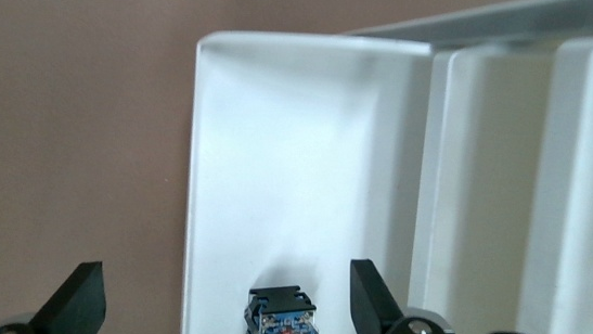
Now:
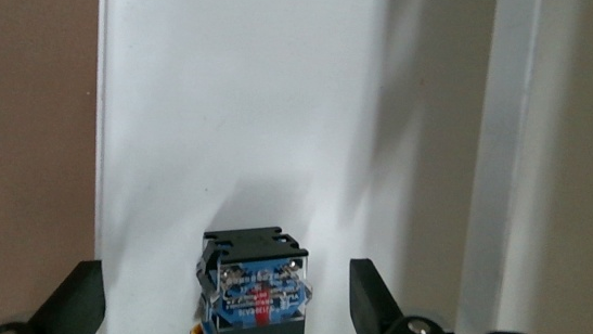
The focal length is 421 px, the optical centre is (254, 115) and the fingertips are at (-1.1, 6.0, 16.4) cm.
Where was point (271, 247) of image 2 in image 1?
[293, 303]
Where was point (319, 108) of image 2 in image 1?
[324, 210]
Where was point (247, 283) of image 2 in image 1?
[278, 326]
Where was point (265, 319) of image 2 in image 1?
out of view
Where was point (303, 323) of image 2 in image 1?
out of view
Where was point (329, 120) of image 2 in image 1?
[331, 218]
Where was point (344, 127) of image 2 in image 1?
[341, 222]
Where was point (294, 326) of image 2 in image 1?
out of view
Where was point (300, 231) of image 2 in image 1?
[312, 292]
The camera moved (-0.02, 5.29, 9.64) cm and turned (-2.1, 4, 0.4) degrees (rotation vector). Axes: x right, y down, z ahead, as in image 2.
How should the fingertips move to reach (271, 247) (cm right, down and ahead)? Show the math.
Match in image 1: (293, 303)
Lens distortion: small
With the camera's turn undone = (293, 303) rotated by (2.1, -4, -0.4) degrees = (264, 284)
Shift in y = 284 - 247 = 37 px
Pixels from centre = 284 - 115 = 169 px
Depth = (focal length * move down - pixels from centre * move ahead) / shift = (421 * 5.29 - 169 * 9.64) / 37 = (2227.09 - 1629.16) / 37 = 597.93 / 37 = 16.2 cm
Right of the camera = (x - centre x) * depth / focal length = (271 - 254) * 16.2 / 421 = 0.7 cm
Down from the camera = (y - centre y) * depth / focal length = (247 - 115) * 16.2 / 421 = 5.1 cm
Offset = (right, down, depth) - fingertips = (0.7, 5.1, 16.2) - (-1.1, 6.0, 16.4) = (1.8, -0.9, -0.2) cm
Would the fingertips close on that exact spot? yes
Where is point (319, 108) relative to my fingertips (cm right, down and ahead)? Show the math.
Match in image 1: (324, 210)
Lens distortion: small
With the camera's turn undone = (324, 210) rotated by (2.1, -4, -0.4) degrees = (294, 193)
Shift in y = 193 - 108 = 85 px
Pixels from centre = 193 - 115 = 78 px
Depth = (focal length * move down - pixels from centre * move ahead) / shift = (421 * 5.29 - 78 * 9.64) / 85 = (2227.09 - 751.92) / 85 = 1475.17 / 85 = 17.4 cm
Right of the camera = (x - centre x) * depth / focal length = (319 - 254) * 17.4 / 421 = 2.7 cm
Down from the camera = (y - centre y) * depth / focal length = (108 - 115) * 17.4 / 421 = -0.3 cm
Offset = (right, down, depth) - fingertips = (2.7, -0.3, 17.4) - (-1.1, 6.0, 16.4) = (3.8, -6.3, 1.0) cm
Would the fingertips close on that exact spot? no
